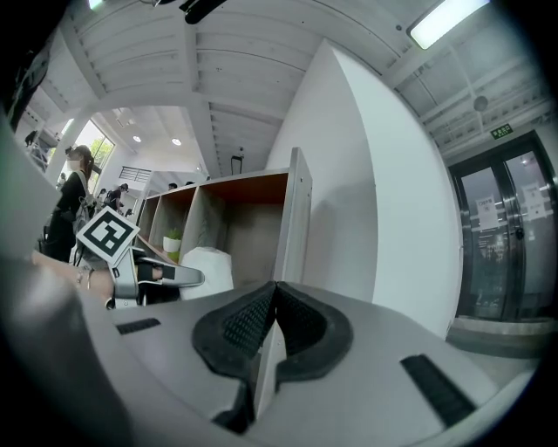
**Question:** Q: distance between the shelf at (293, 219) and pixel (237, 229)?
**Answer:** 242 mm.

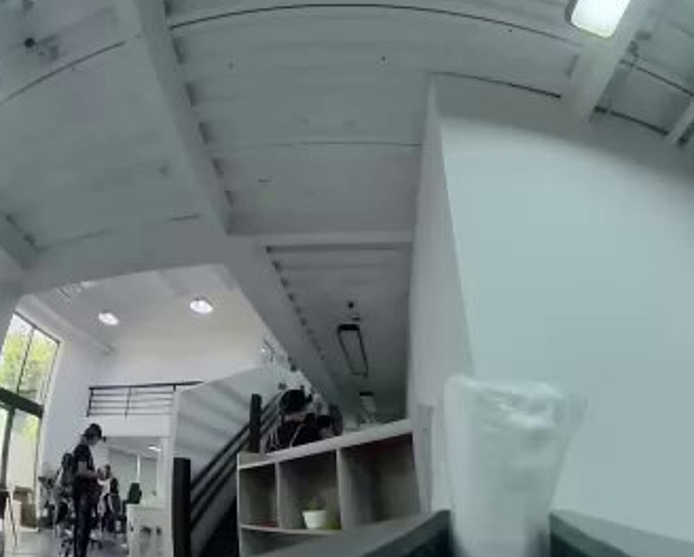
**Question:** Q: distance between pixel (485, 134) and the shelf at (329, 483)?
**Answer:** 1352 mm.

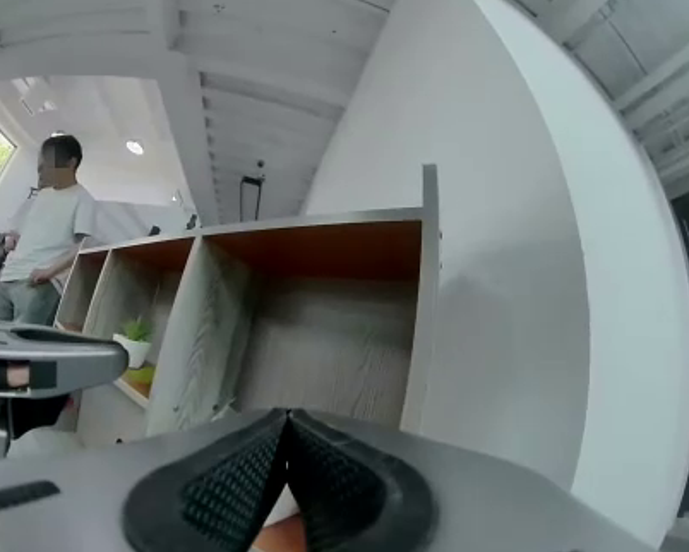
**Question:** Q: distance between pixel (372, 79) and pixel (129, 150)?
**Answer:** 5532 mm.

